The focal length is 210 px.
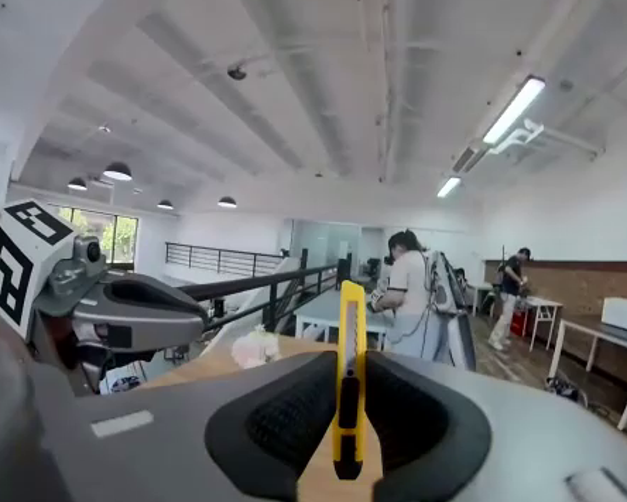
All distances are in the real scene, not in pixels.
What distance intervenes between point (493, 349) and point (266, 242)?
235.88 inches

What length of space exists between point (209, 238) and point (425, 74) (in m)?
7.21

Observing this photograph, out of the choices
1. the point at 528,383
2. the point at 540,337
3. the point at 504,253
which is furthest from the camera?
the point at 504,253

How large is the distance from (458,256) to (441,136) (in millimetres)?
3174

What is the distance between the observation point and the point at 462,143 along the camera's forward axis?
116.10 inches

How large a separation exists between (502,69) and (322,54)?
2.09 m

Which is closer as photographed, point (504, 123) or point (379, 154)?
point (504, 123)

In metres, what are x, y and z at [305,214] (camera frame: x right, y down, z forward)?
(-0.233, -1.035, 6.050)

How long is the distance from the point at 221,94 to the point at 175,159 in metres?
3.75

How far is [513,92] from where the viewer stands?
146.6cm

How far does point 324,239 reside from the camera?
6090 mm

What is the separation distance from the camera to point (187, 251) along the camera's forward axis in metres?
7.18

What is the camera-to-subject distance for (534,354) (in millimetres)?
1885

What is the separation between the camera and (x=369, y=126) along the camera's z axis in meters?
3.43

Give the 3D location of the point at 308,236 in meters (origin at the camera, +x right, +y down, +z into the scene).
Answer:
(-0.150, -0.406, 6.241)

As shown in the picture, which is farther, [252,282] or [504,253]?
[504,253]

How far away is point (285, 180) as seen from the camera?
6249mm

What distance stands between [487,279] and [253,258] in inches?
258.72

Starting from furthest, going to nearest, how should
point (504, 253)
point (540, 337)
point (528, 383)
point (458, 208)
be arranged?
point (458, 208)
point (504, 253)
point (540, 337)
point (528, 383)

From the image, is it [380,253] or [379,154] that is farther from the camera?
[380,253]

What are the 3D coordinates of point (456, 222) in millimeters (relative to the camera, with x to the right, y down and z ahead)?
(3679, -730, 4742)

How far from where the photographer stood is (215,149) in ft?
15.89

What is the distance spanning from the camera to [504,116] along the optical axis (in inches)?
57.45
